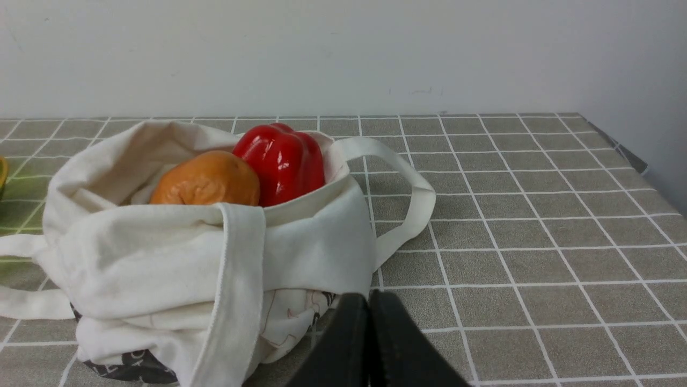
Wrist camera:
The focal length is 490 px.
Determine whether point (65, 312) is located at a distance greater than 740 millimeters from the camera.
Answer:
nope
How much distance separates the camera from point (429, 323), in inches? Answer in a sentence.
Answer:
In this image, the depth of point (429, 323) is roughly 11.5 inches.
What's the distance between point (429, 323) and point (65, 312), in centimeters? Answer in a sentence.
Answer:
The distance of point (429, 323) from point (65, 312) is about 22.3 centimeters.
